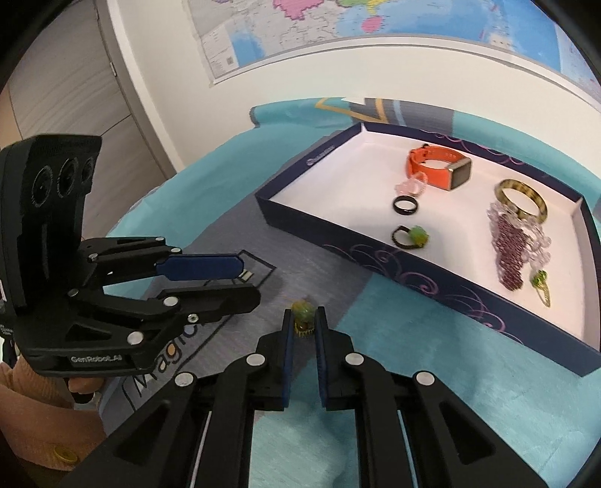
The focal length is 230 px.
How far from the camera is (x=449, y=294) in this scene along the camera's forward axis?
0.106 meters

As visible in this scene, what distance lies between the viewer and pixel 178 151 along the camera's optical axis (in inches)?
41.34

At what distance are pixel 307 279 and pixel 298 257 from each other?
2.2 centimetres

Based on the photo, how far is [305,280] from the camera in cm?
15.5

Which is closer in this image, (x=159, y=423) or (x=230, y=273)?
(x=159, y=423)

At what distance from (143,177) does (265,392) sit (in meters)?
1.374

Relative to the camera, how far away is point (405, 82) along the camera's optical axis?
0.779 feet

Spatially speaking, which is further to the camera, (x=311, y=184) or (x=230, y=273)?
(x=311, y=184)

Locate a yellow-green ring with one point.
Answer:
(303, 314)

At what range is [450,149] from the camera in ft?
0.617

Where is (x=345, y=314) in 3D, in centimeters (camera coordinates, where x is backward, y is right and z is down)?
(-13.2, 2.5, 3.3)

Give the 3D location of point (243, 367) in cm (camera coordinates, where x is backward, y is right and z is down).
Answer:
(-7.3, -2.1, 3.8)

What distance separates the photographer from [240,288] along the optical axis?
0.117 metres

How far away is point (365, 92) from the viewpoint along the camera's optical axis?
0.293 meters

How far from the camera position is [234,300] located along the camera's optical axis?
0.118 meters

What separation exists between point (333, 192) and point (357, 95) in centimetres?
24.0

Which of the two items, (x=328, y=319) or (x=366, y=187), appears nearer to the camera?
(x=328, y=319)
